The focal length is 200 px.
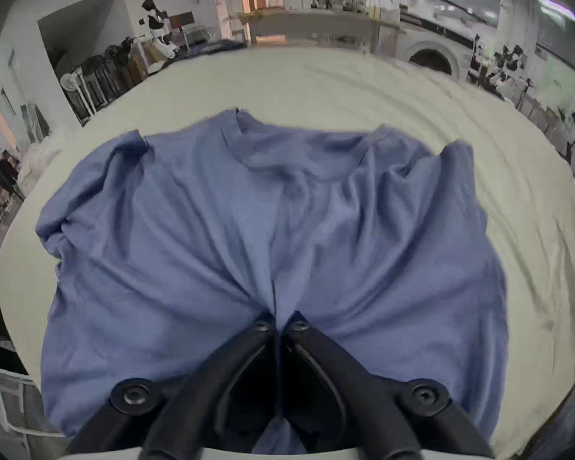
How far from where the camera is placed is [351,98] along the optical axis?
0.882 feet

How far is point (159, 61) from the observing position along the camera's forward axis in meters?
2.08

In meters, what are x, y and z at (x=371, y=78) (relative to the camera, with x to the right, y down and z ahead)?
(0.187, -0.325, 0.340)

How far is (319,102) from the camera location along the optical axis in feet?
0.84

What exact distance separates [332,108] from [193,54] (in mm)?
681

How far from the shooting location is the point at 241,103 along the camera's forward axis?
0.26m

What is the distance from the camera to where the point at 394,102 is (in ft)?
0.90

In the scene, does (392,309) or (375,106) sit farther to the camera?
(375,106)

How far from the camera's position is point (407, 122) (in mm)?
240

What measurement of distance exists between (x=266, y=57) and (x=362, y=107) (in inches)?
14.88

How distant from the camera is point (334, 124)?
226 millimetres

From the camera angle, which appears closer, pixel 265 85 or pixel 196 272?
pixel 196 272

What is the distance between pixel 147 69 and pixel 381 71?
484.6 cm

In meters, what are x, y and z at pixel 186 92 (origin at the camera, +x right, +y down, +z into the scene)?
(-0.196, -0.270, 0.308)

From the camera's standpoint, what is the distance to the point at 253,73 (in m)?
0.34

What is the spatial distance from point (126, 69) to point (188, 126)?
458.2cm

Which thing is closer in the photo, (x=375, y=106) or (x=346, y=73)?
(x=375, y=106)
